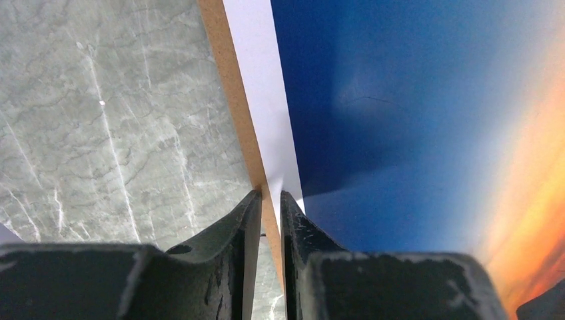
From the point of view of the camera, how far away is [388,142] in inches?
5.13

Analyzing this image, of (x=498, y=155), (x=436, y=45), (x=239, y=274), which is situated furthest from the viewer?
(x=498, y=155)

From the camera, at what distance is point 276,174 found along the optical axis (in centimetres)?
14.6

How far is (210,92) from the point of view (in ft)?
0.406

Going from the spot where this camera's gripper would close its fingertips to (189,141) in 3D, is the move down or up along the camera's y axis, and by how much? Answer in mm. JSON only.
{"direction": "up", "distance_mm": 27}

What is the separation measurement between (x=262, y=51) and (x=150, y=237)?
14.2 cm

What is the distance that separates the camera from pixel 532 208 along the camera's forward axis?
0.478 ft

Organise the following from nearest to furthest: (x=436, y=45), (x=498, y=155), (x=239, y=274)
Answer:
(x=239, y=274), (x=436, y=45), (x=498, y=155)

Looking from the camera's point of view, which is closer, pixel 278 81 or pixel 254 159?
pixel 278 81

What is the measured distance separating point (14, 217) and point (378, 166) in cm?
22.8

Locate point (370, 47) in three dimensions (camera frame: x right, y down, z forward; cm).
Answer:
(3.3, -4.3, 10.7)

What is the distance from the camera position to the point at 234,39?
10.9cm

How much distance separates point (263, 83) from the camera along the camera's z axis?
118 millimetres

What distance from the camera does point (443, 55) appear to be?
10.7 centimetres

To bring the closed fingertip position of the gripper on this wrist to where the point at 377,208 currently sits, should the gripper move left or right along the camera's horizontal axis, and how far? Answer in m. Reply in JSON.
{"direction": "right", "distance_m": 0.057}

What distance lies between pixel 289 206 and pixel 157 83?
0.077 meters

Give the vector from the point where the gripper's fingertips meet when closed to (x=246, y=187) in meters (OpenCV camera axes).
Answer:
(-0.013, -0.004, 0.005)

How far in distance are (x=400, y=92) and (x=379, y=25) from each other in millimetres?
28

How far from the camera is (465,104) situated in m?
0.118

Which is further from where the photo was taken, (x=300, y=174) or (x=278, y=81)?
(x=300, y=174)

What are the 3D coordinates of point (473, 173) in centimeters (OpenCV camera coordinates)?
(9.2, 0.6, 13.7)

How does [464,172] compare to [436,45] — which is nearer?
[436,45]

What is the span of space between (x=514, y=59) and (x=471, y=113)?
0.078ft

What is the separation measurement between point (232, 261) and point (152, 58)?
0.091 m

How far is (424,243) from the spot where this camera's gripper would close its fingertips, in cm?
9.5

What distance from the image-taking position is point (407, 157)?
0.441 feet

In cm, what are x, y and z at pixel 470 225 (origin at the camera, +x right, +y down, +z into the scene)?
(10.3, 3.5, 15.5)
